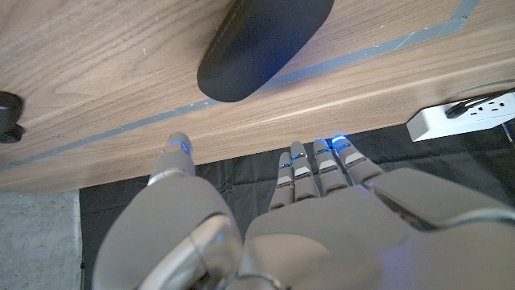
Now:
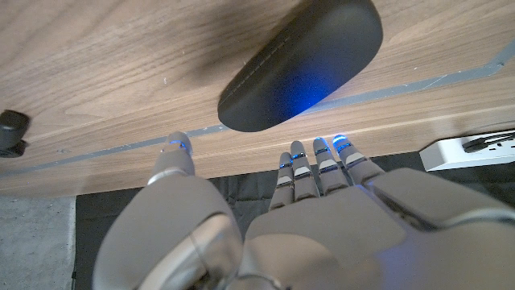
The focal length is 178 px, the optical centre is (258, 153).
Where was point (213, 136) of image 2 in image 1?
[200, 113]
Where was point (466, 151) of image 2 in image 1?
[448, 117]
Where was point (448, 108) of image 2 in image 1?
[424, 71]
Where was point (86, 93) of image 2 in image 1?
[72, 68]
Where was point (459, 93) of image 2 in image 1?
[431, 52]
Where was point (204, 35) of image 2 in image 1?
[173, 0]
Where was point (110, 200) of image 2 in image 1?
[112, 192]
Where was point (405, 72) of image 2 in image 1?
[373, 32]
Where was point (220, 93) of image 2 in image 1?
[198, 63]
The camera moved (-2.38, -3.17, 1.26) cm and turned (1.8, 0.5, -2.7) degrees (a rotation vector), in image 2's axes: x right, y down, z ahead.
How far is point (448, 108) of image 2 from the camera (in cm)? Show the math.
In image 1: (424, 71)
Lens distortion: small, but non-square pixels can throw off triangulation
Estimated depth ≈ 25.0 cm
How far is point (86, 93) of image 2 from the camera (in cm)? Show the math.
In image 1: (72, 68)
Lens distortion: small, but non-square pixels can throw off triangulation
Estimated depth ≈ 18.6 cm
